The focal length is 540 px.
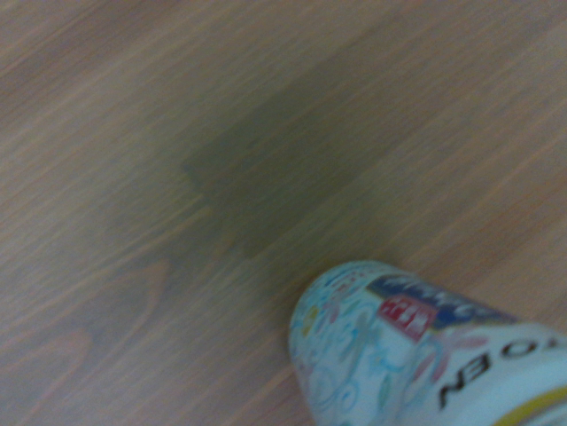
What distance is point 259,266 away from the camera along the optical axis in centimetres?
21.3

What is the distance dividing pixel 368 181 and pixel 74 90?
119 mm

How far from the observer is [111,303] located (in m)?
0.205

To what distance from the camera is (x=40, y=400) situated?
0.659 feet

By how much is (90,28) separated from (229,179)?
0.076 meters

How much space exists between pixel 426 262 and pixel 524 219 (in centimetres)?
4.7

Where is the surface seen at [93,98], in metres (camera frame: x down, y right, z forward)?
(-0.042, -0.072, 0.204)

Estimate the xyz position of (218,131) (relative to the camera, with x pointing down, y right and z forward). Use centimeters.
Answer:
(-3.0, -2.6, 21.1)

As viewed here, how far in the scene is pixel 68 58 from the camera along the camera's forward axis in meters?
0.203

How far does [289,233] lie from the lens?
0.215 m

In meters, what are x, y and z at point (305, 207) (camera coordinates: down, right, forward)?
(0.000, 0.008, 0.216)

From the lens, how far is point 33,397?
0.201 m

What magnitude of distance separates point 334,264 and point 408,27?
102 millimetres

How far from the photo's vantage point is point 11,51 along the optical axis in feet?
0.656

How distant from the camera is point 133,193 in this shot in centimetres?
20.6

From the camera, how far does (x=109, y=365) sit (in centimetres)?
20.5

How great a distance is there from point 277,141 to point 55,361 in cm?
11.8

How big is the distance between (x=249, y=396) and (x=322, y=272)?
0.056m
